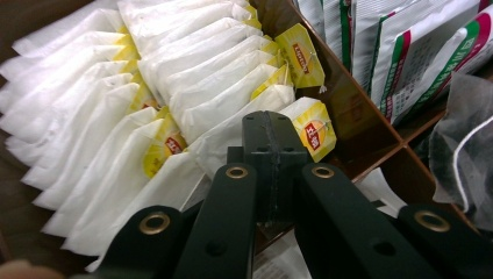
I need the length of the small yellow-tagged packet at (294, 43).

My estimate is 28mm.

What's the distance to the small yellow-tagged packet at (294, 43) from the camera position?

115mm or so.

